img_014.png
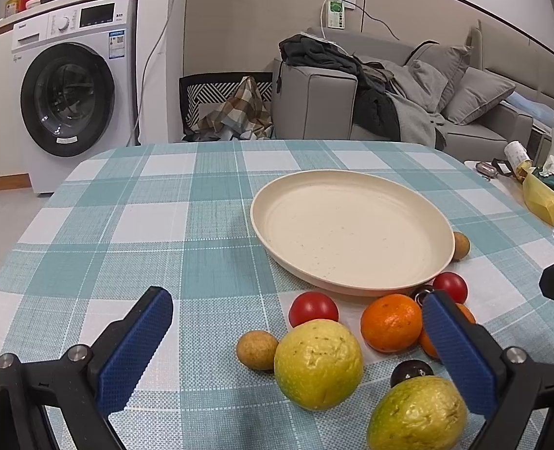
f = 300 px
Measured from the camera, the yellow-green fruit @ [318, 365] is 0.129 meters away.
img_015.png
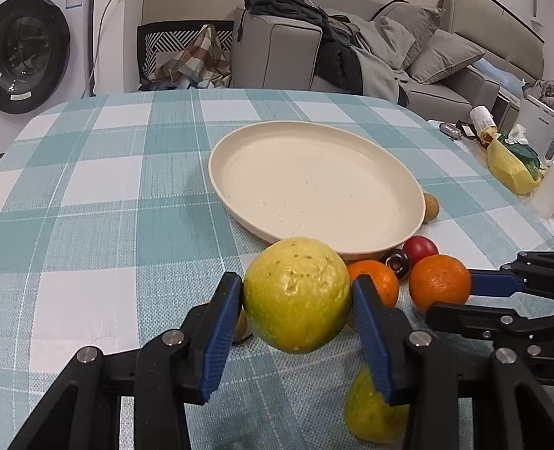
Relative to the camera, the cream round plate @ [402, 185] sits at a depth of 0.281 meters.
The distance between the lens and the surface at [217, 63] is 1.392 meters.
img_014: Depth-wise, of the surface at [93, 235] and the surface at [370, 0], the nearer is the surface at [93, 235].
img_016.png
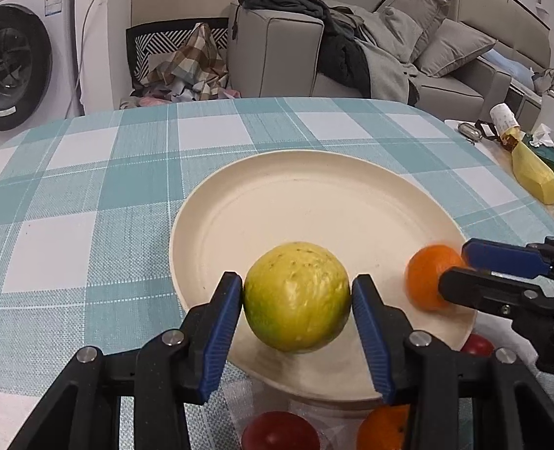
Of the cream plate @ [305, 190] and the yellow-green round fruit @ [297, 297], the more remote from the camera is the cream plate.
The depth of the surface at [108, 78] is 0.867 meters.
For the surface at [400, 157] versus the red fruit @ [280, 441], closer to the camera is the red fruit @ [280, 441].
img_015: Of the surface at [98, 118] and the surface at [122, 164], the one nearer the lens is the surface at [122, 164].
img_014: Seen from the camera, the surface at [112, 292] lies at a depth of 0.209 meters.
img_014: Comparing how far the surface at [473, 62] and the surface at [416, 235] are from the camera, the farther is the surface at [473, 62].
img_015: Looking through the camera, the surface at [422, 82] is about 1.256 meters away.
